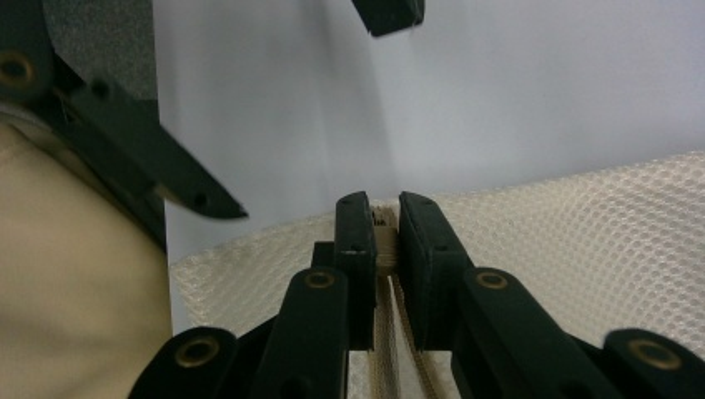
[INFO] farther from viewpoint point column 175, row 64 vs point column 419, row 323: Point column 175, row 64
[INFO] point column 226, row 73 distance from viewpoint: 16.9 cm
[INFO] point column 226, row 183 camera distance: 15.9 cm
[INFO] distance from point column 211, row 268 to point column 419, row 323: 9.6 cm
